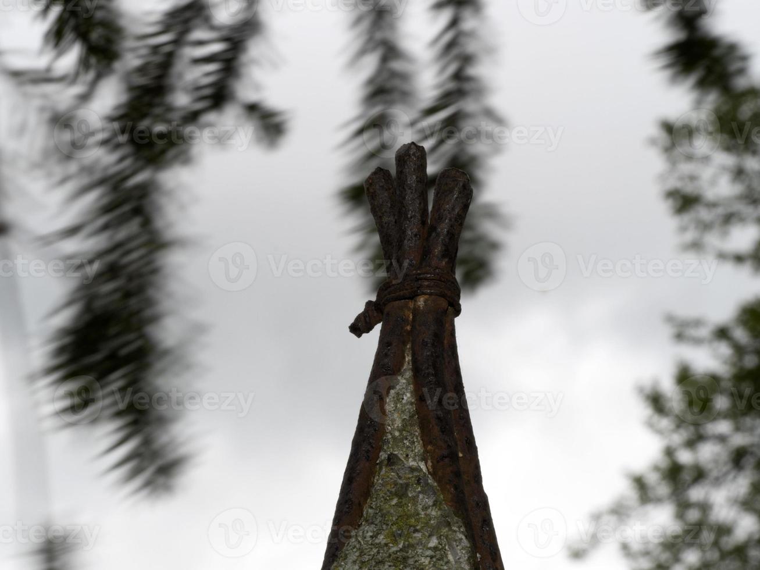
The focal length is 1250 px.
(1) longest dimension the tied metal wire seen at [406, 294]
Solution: About 2.6 in
